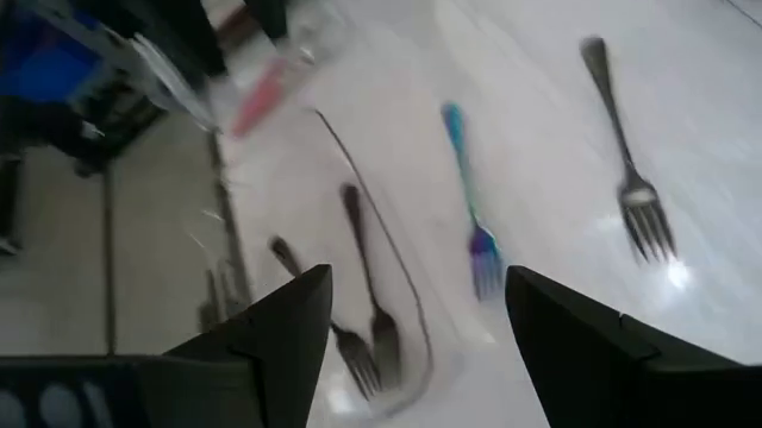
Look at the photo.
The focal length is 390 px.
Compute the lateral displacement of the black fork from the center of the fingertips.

0.182 m right

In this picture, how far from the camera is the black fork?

About 0.308 m

